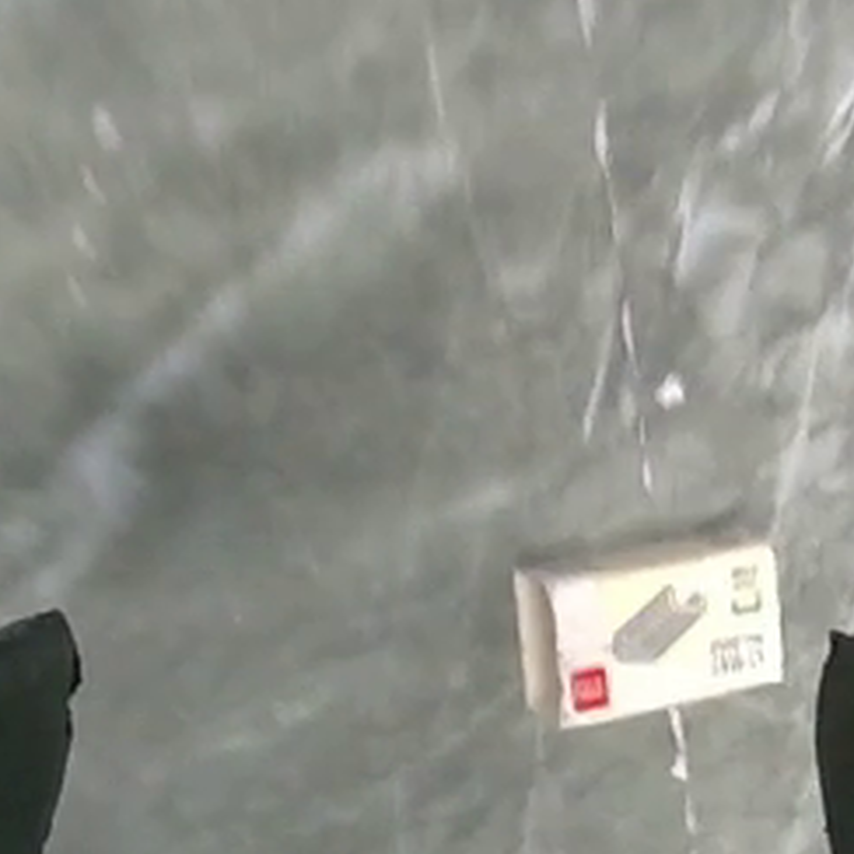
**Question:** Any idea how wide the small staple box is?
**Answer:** It measures about 3 cm.

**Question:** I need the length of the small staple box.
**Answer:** Best guess, 6 cm.

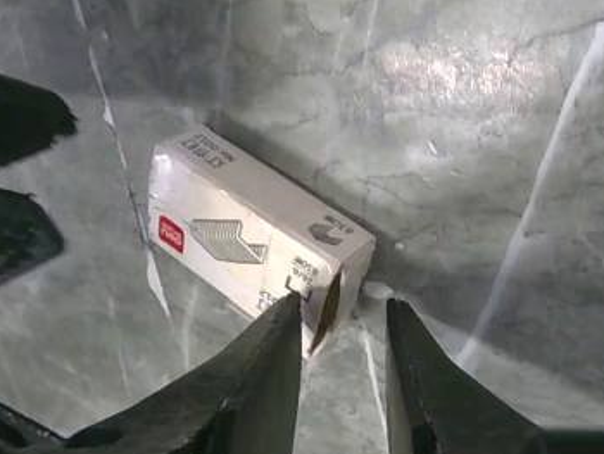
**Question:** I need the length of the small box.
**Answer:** Best guess, 6 cm.

